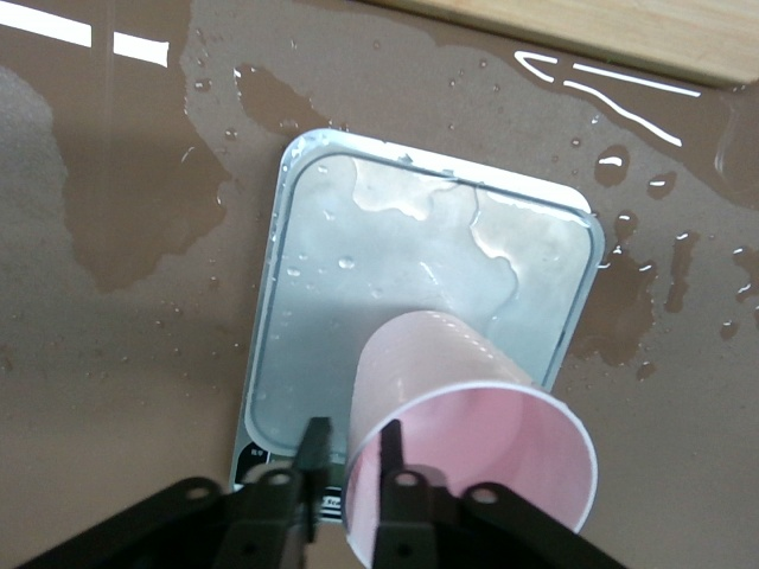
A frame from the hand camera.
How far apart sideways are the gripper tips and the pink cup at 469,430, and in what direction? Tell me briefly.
5.0 centimeters right.

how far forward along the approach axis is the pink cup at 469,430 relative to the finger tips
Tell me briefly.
Roughly 4.6 centimeters ahead of the tips.

